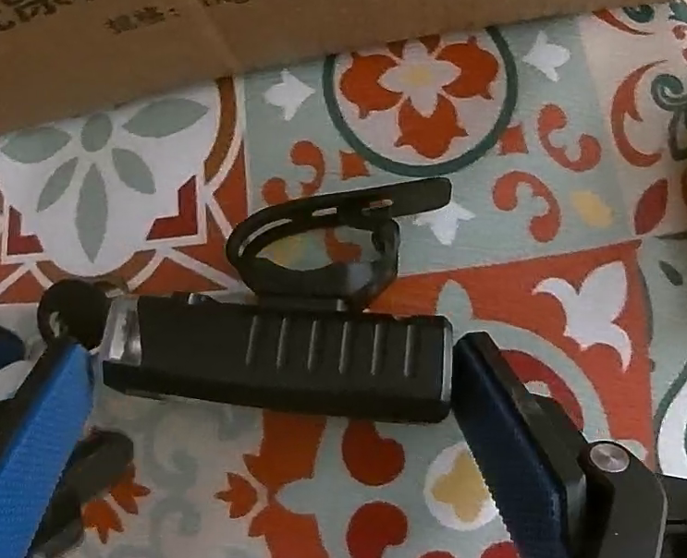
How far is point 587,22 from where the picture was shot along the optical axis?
0.435ft

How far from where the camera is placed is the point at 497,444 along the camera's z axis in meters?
0.094

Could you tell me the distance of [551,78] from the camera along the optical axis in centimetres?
13.2

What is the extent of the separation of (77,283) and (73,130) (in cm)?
4.8

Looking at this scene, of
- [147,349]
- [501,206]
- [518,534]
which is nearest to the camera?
[518,534]

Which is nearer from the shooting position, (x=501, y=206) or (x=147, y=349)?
(x=147, y=349)

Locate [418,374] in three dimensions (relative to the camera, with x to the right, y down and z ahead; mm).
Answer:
(14, 18, 106)

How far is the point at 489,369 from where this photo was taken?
103 mm

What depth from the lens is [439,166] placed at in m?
0.134

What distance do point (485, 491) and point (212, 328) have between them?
7.2 centimetres

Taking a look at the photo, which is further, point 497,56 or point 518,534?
point 497,56

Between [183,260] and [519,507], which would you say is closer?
[519,507]

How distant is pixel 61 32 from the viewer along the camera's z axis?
0.104 metres

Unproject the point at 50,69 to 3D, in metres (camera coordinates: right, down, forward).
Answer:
(-0.070, -0.049, 0.117)

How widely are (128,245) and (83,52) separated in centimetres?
5.2

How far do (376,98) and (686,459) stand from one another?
0.121 metres

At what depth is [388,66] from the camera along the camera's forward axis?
140mm

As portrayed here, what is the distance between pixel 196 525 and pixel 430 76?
0.128 metres

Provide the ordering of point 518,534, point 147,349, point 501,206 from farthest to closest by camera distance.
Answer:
point 501,206
point 147,349
point 518,534

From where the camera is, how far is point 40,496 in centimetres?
8.2

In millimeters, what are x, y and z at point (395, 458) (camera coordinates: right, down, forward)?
(13, 41, 127)

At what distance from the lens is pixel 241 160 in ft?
0.464

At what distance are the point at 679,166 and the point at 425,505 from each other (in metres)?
0.102
